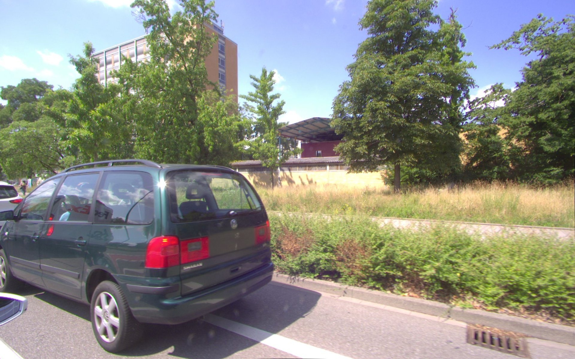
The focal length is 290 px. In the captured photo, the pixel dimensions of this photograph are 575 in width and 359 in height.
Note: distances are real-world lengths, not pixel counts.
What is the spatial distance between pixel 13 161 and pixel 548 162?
137 ft

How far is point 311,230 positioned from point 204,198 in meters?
1.77

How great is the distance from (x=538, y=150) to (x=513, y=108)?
4.90m

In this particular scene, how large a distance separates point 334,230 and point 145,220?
298 cm

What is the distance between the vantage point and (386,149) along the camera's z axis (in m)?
15.6

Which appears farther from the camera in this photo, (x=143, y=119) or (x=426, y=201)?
(x=143, y=119)

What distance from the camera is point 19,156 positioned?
89.1ft

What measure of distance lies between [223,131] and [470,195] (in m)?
14.1

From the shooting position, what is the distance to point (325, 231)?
16.1ft

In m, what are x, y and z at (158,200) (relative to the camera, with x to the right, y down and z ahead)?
(-1.11, 0.13, 2.54)

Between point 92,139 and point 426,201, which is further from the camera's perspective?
point 426,201

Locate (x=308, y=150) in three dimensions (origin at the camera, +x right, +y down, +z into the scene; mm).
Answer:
(3911, -6226, 54489)

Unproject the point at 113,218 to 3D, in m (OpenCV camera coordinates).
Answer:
(-1.86, 0.34, 3.13)

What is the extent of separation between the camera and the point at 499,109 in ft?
56.5

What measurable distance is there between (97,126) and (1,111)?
71050 mm

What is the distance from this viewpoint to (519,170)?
59.0 feet

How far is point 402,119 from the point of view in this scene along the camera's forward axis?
44.7ft

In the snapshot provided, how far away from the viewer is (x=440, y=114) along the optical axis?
14821mm

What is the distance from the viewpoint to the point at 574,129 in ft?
52.1

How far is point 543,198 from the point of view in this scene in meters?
9.81

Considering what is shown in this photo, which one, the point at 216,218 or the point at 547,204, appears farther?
the point at 547,204

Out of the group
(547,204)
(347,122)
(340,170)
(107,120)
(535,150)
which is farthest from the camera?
(340,170)

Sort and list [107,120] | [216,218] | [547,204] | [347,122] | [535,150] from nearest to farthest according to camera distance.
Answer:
1. [216,218]
2. [107,120]
3. [547,204]
4. [347,122]
5. [535,150]
